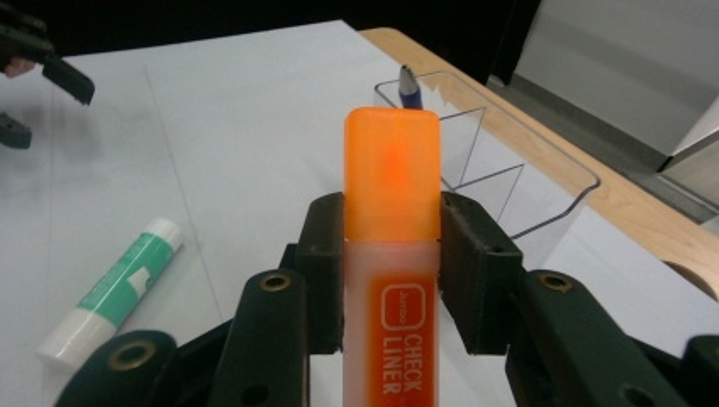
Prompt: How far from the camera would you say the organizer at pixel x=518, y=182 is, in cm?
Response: 22.3 centimetres

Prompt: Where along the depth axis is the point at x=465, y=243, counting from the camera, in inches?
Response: 3.2 inches

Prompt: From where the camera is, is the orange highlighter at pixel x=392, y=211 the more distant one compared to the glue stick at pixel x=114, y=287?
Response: no

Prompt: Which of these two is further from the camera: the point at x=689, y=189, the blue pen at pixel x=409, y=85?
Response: the point at x=689, y=189

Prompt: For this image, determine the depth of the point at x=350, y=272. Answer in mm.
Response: 92 millimetres

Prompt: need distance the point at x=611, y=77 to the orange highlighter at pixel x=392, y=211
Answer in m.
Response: 1.709 metres

